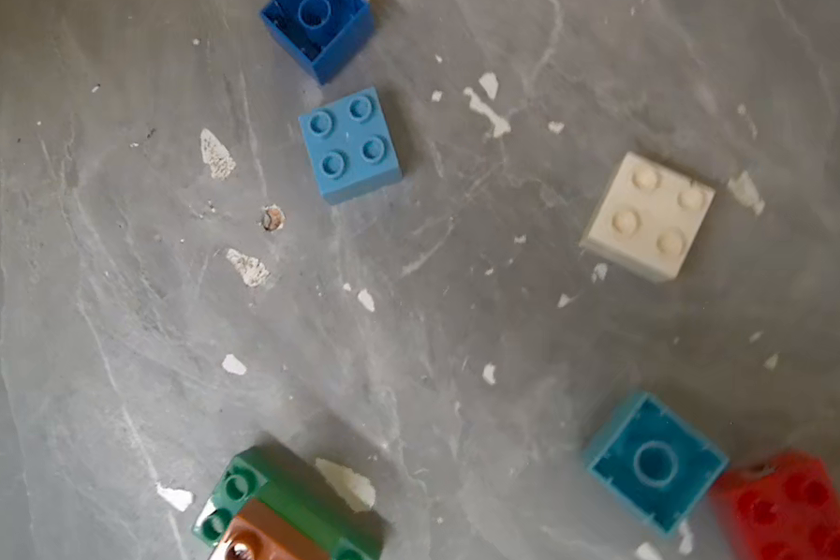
will need to grip the light blue brick at <346, 136>, how wide is it
(A) 4.7 cm (B) 3.1 cm

B

What distance separates the light blue brick at <346, 136> from the camera?
(A) 105.1 cm (B) 50.5 cm (C) 24.3 cm (D) 11.7 cm

C

